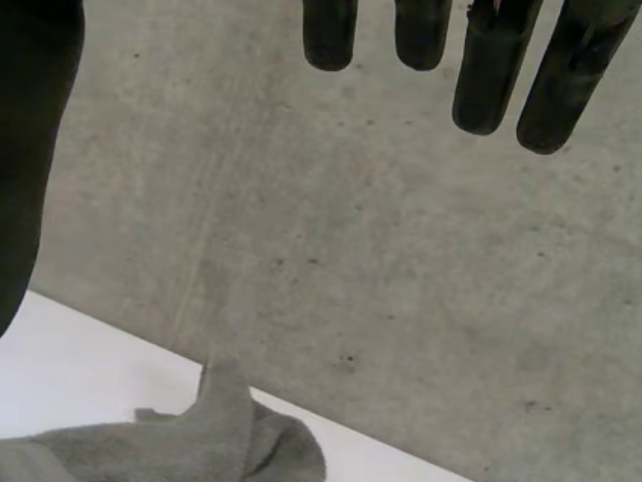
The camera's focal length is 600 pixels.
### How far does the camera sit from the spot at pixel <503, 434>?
Approximately 65.2 cm

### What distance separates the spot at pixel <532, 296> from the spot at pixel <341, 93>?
Approximately 29.4 cm

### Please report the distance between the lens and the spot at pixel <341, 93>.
Approximately 64.6 cm

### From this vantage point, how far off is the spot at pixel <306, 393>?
Approximately 69.1 cm

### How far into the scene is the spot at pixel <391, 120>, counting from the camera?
Approximately 63.9 cm

